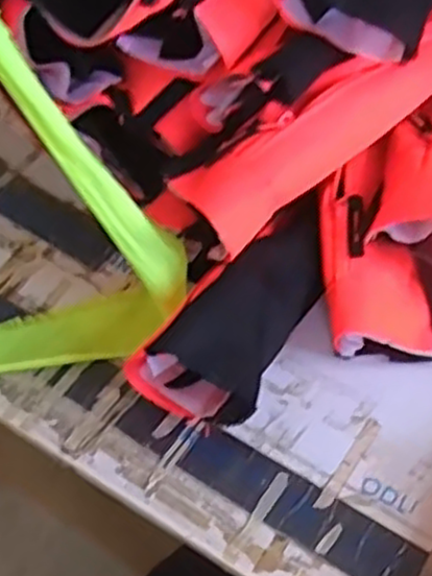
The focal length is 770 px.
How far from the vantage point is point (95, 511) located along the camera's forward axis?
1219 millimetres

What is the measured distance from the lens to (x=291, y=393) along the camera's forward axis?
0.527 metres

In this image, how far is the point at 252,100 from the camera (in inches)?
20.43

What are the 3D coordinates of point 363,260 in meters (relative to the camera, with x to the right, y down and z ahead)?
(0.101, -0.019, 0.517)

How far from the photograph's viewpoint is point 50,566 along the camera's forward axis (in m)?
1.207

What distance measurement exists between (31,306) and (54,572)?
74.6 cm

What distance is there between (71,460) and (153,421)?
60 mm

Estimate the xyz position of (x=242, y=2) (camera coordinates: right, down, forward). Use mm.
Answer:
(19, -182, 513)

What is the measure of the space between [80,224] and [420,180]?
10.74 inches

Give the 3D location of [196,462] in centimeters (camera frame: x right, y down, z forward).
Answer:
(-1.3, 11.6, 50.5)

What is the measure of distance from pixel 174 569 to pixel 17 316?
217 mm

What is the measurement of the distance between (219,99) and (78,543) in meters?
0.881

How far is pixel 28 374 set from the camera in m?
0.562

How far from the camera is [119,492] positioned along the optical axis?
1.646ft

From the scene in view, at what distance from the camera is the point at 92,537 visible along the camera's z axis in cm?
120.8

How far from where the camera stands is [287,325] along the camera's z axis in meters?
0.514

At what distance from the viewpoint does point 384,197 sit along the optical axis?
0.516 m

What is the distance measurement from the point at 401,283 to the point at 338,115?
121 mm
